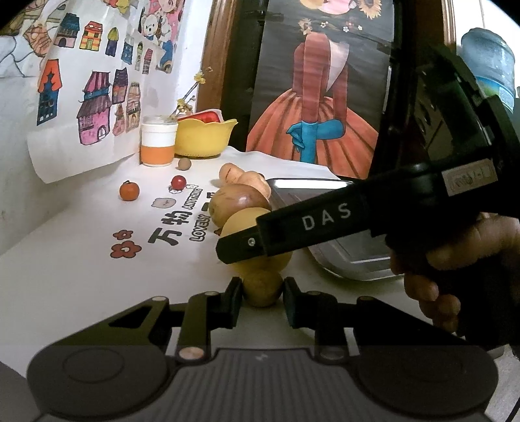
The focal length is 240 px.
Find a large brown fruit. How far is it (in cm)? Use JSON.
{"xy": [231, 198], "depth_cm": 23.7}
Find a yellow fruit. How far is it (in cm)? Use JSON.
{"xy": [244, 218], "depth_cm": 17.8}
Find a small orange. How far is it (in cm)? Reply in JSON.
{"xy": [129, 191], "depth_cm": 29.2}
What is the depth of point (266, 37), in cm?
75.3
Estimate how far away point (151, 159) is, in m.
0.465
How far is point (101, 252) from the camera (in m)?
0.187
